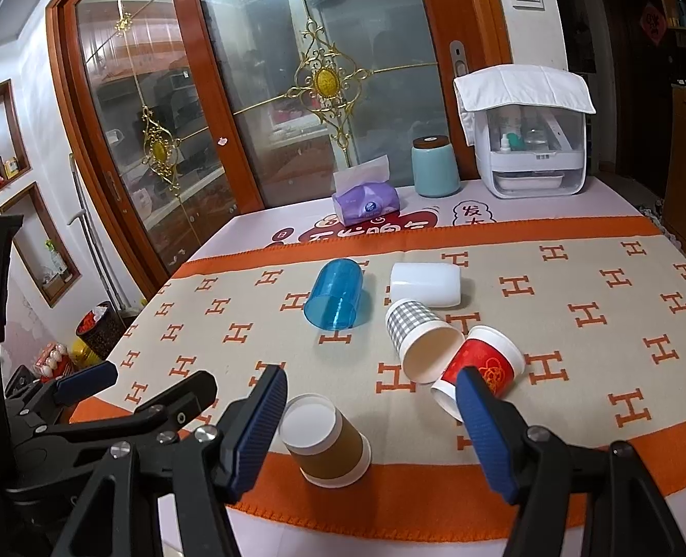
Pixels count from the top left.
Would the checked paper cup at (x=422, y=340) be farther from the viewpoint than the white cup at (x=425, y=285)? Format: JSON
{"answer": false}
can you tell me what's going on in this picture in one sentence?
a robot gripper with blue-padded fingers is reaching over a table with an orange and cream cloth, where several cups are scattered about, with glass-paned wooden doors behind.
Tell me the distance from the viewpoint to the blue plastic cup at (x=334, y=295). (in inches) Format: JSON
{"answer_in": 16.0}
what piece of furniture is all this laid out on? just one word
table
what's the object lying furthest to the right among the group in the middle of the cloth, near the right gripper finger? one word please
cup
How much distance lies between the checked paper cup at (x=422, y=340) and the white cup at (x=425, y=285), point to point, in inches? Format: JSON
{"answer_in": 4.3}
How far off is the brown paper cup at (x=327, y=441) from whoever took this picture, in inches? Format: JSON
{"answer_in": 8.6}
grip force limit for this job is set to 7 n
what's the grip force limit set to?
it's set to 7 n
